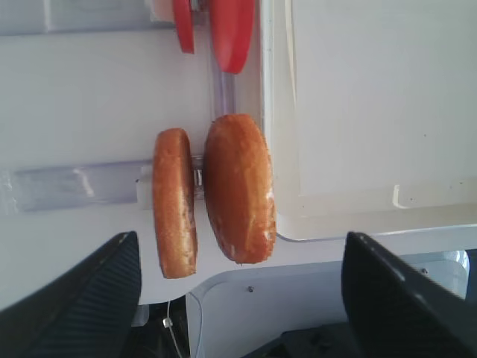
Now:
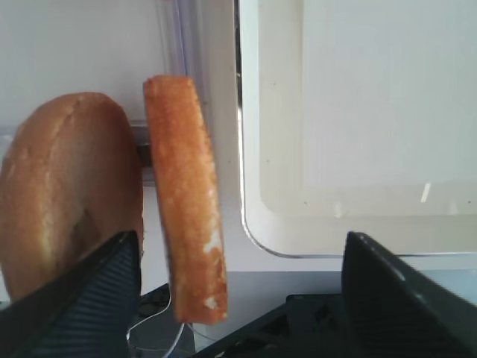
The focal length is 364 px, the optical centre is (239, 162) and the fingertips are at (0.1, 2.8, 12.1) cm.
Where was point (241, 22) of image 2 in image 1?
[264, 85]
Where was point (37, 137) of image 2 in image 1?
[170, 144]
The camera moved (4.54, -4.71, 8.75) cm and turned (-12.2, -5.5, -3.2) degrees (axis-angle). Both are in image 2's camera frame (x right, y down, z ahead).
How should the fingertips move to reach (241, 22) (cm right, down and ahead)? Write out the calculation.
Same point in image 1: (264, 85)
Lens distortion: small
With the camera's turn undone = (264, 85) rotated by (12.2, 5.5, 3.2) degrees = (310, 0)
Shift in x = 310 - 241 = 69 px
Pixels from centre = 310 - 239 = 71 px
Depth = (focal length × move right - pixels from centre × move ahead) / shift = (364 × 4.54 - 71 × 8.75) / 69 = (1652.56 - 621.25) / 69 = 1031.31 / 69 = 14.9 cm
Right of the camera = (x - centre x) × depth / focal length = (241 - 239) × 14.9 / 364 = 0.1 cm
Down from the camera = (y - centre y) × depth / focal length = (22 - 162) × 14.9 / 364 = -5.7 cm
Offset = (right, down, depth) - fingertips = (0.1, -5.7, 14.9) - (0.1, 2.8, 12.1) = (0.0, -8.5, 2.8) cm
Would the fingertips close on that exact spot? no
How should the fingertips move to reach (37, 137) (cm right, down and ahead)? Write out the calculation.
Same point in image 1: (170, 144)
Lens distortion: small
With the camera's turn undone = (170, 144) rotated by (12.2, 5.5, 3.2) degrees = (207, 62)
Shift in x = 207 - 37 = 170 px
Pixels from centre = 207 - 239 = -32 px
Depth = (focal length × move right - pixels from centre × move ahead) / shift = (364 × 4.54 - (-32) × 8.75) / 170 = (1652.56 - (-280)) / 170 = 1932.56 / 170 = 11.4 cm
Right of the camera = (x - centre x) × depth / focal length = (37 - 239) × 11.4 / 364 = -6.3 cm
Down from the camera = (y - centre y) × depth / focal length = (137 - 162) × 11.4 / 364 = -0.8 cm
Offset = (right, down, depth) - fingertips = (-6.3, -0.8, 11.4) - (0.1, 2.8, 12.1) = (-6.4, -3.6, -0.7) cm
Would the fingertips close on that exact spot? no
